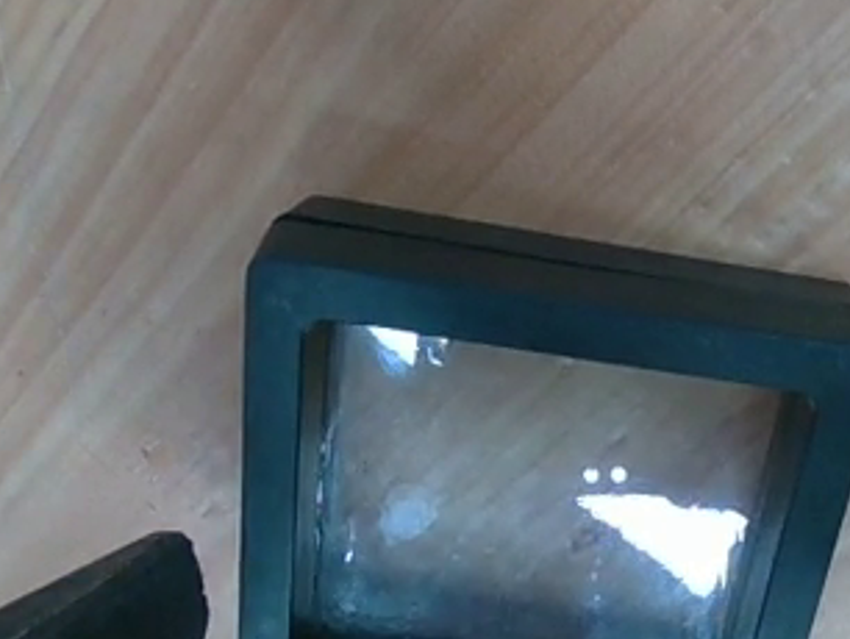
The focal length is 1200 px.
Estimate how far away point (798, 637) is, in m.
0.144
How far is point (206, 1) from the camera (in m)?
0.134
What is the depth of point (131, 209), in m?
0.145
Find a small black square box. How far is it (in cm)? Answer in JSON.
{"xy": [562, 415], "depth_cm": 15.4}
